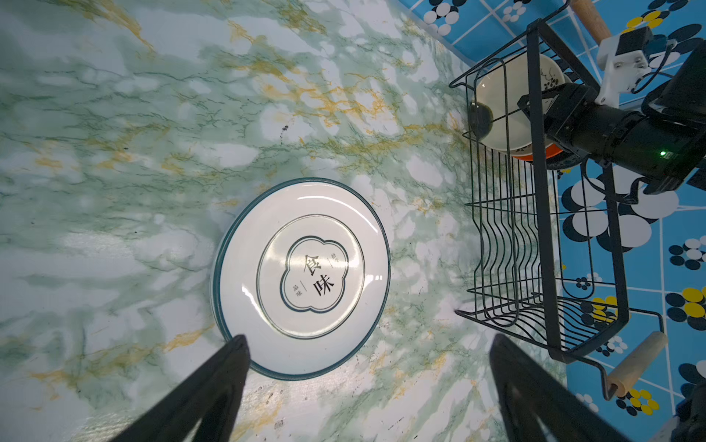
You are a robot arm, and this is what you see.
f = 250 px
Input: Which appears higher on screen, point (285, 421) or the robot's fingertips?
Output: The robot's fingertips
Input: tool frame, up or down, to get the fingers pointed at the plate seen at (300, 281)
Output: Down
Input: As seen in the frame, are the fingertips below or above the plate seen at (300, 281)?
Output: Below
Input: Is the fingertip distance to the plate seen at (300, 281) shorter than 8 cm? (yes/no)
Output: No
